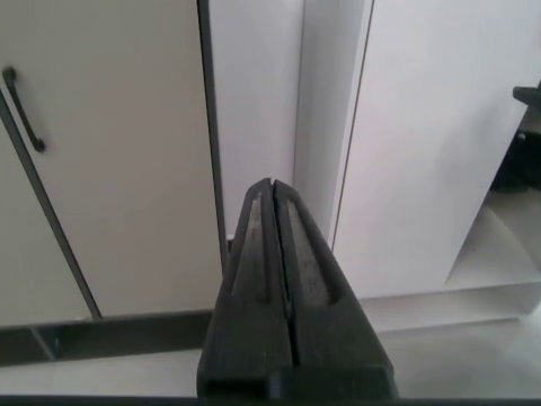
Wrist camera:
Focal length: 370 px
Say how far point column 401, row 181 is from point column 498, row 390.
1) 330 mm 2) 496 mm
2

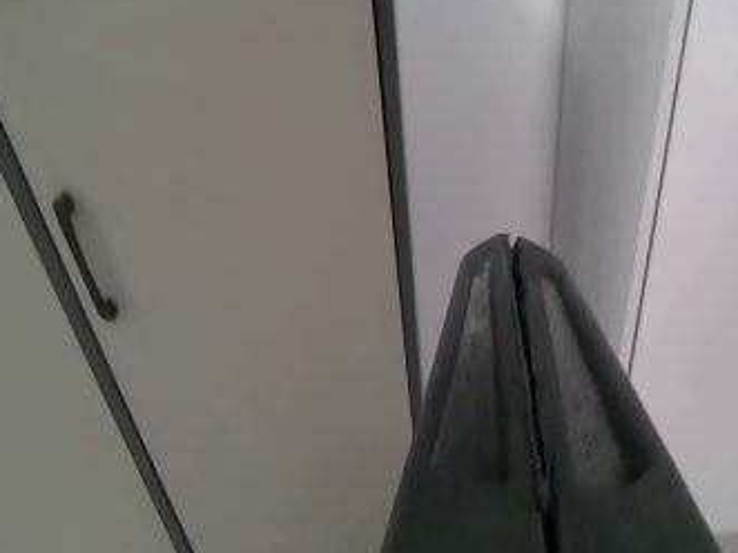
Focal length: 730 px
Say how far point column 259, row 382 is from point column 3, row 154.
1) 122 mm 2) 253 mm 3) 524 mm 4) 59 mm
2

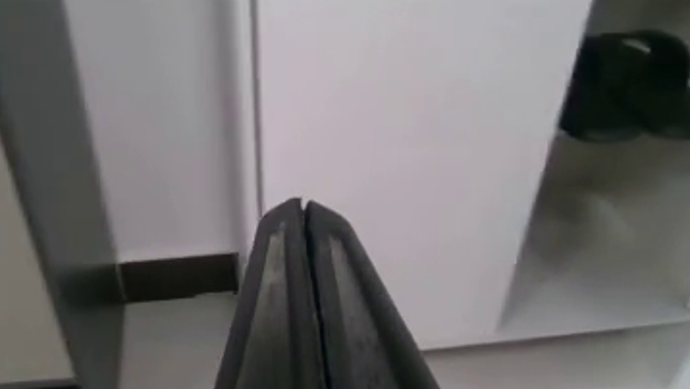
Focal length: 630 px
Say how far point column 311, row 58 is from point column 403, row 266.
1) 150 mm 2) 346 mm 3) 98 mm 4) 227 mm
4

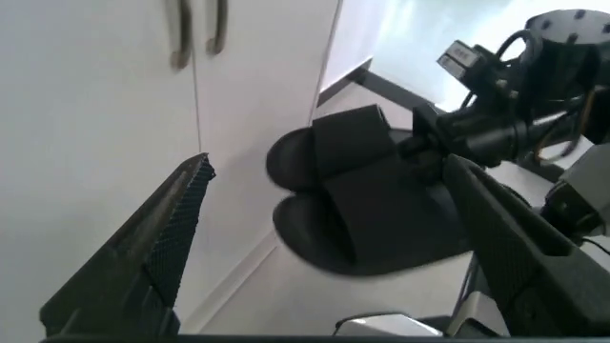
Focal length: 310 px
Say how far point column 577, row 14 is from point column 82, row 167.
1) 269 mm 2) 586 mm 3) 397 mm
3

